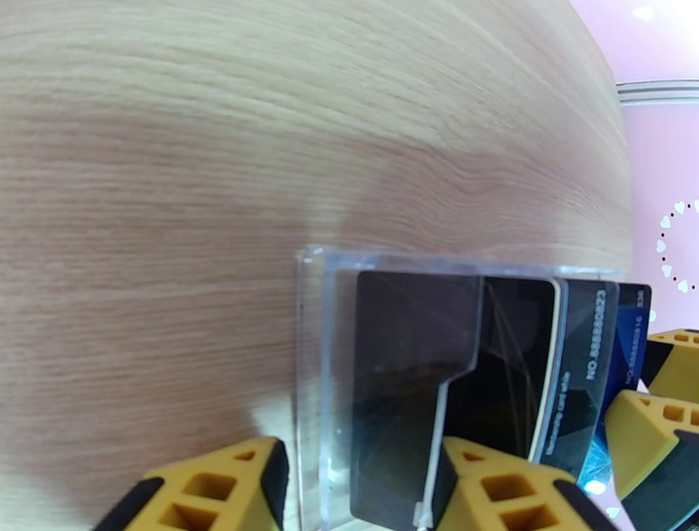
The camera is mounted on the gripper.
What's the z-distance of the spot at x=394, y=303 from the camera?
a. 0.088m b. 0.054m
a. 0.088m
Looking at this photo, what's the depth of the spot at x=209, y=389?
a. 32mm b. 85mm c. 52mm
b. 85mm
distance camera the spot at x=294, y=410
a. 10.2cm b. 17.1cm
a. 10.2cm
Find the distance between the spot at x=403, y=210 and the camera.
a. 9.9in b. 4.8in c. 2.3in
b. 4.8in
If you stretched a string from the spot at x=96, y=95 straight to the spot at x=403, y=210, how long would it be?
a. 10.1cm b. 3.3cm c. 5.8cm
a. 10.1cm
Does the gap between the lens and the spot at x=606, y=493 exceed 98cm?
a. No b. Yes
a. No
